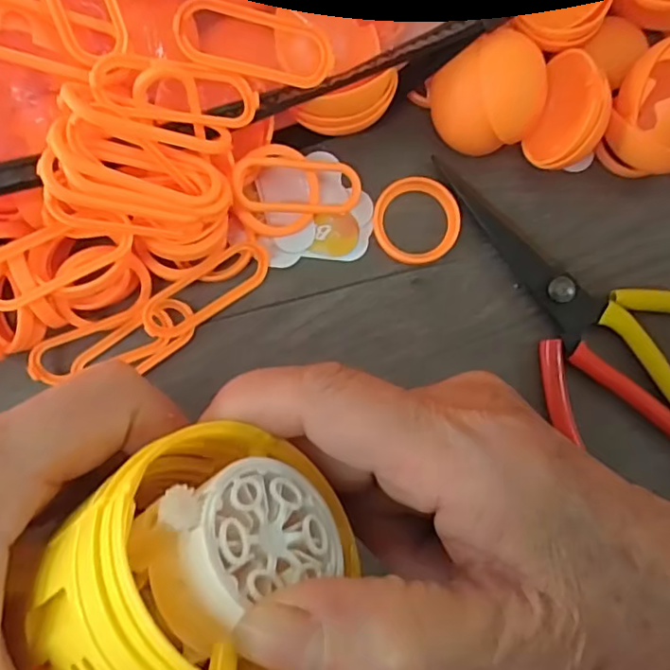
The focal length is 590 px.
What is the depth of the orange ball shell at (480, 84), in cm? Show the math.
Endpoints: (492, 31), (491, 153)
Physical span ~ 4.7 cm
Apparent span = sqrt((492 - 491)**2 + (153 - 31)**2) = 122 px
Distance from the camera = focal length * physical span / apparent span = 590 * 4.7 / 122 = 22.7 cm
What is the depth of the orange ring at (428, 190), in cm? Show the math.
Endpoints: (372, 221), (461, 221)
Physical span ~ 3.6 cm
Apparent span = 461 - 372 = 89 px
Distance from the camera = focal length * physical span / apparent span = 590 * 3.6 / 89 = 23.9 cm
